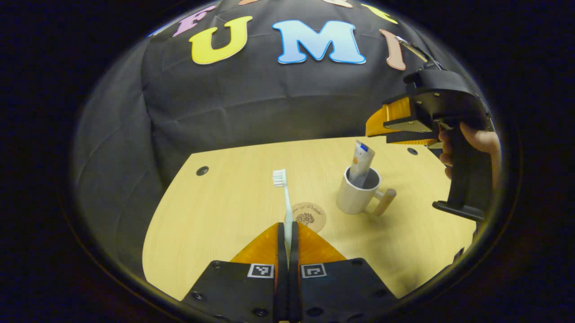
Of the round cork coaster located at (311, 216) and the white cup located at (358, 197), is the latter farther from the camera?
no
